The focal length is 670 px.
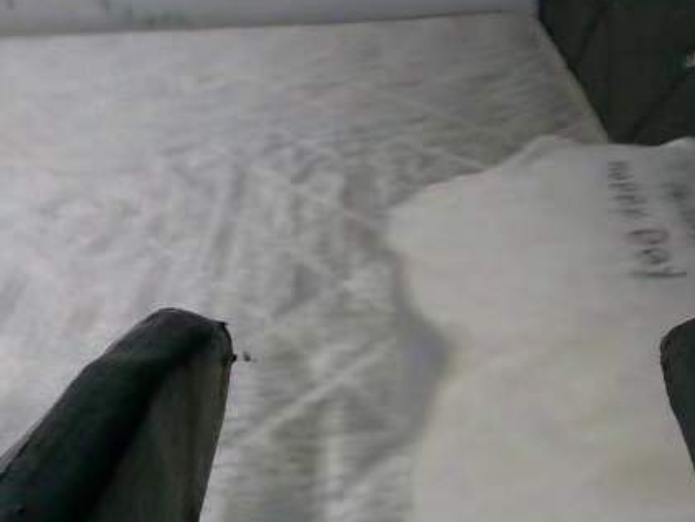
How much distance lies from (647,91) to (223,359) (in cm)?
77.1

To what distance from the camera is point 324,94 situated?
1072 mm

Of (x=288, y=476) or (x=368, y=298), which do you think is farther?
(x=368, y=298)

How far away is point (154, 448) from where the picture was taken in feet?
0.24

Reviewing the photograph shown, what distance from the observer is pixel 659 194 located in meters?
0.49

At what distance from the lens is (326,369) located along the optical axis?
0.62 meters

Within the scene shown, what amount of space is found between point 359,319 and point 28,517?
0.61 m

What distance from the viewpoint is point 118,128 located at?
103.9cm

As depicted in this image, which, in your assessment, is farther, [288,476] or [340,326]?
[340,326]

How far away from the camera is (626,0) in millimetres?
810

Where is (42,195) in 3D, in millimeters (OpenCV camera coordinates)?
(-390, -82, 901)

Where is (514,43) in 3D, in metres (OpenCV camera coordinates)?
(0.288, -0.372, 1.164)

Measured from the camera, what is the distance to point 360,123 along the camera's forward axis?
988 millimetres

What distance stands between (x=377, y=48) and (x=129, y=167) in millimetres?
496

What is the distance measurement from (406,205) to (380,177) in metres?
0.22

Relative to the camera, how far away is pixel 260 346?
0.65 metres

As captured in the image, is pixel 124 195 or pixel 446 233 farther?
pixel 124 195

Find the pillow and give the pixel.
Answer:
(595, 402)
